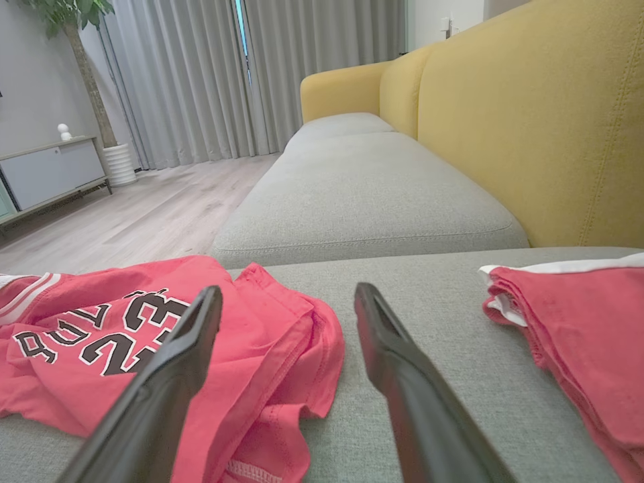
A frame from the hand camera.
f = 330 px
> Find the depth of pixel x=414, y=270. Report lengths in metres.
0.37 m.
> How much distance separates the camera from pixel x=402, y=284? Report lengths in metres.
0.34 m.
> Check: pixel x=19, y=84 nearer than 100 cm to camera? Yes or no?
No.
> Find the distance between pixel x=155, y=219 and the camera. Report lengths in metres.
1.91 m.
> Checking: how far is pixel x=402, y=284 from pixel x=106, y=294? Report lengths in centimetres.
32 cm.
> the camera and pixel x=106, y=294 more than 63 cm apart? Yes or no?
No.
